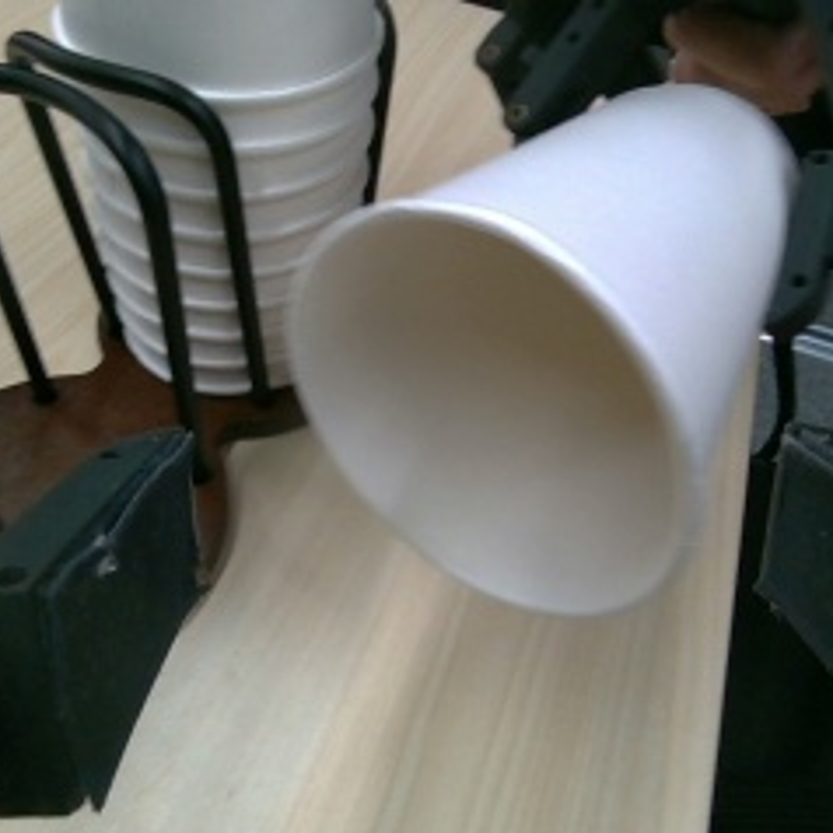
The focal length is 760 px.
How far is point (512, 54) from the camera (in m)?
0.208
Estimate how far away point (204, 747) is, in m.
0.208
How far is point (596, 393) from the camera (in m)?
0.184
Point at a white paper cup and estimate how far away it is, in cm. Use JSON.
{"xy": [526, 463], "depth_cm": 17.7}
